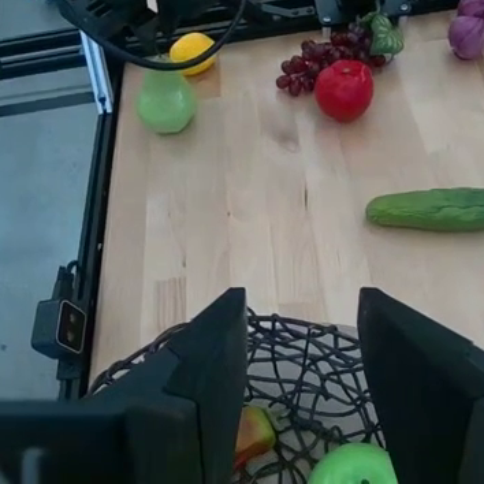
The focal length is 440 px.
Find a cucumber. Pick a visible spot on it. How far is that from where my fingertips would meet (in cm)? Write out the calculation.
Where the fingertips would meet: pixel (295, 310), depth ≈ 10.9 cm
Cucumber: pixel (440, 209), depth ≈ 43.5 cm
Forward = object depth - fingertip depth = 43.5 - 10.9 = 32.6 cm
Right of the fingertips ≈ 17.5 cm
Down from the fingertips ≈ -4.3 cm
Straight-line distance = sqrt(forward^2 + right^2 + down^2) = sqrt(32.6^2 + 17.5^2 + (-4.3)^2) = 37.2 cm
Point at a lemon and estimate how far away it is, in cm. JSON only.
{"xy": [194, 41], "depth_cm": 59.2}
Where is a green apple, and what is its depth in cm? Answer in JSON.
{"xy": [356, 464], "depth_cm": 29.9}
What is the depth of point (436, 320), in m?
0.41
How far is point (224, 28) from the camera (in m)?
0.64
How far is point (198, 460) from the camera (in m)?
0.07
